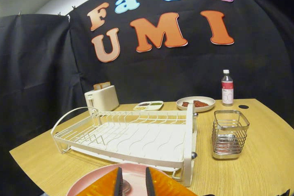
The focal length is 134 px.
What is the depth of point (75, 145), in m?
0.322
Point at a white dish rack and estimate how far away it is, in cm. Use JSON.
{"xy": [127, 137], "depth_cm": 42.5}
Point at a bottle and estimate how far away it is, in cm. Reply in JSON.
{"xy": [227, 88], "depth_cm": 49.0}
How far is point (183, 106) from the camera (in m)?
0.603
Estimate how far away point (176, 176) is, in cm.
22.7
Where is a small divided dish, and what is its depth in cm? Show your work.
Pixel: (148, 105)
Endpoints: (134, 106), (163, 105)
Size in pixels = sqrt((163 - 134)^2 + (106 - 105)^2) = 29 px
Physical size: about 15.8 cm
Depth = focal length * physical size / size in pixels = 134 * 15.8 / 29 = 73.0 cm
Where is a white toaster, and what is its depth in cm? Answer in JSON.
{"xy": [102, 98], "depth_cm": 71.4}
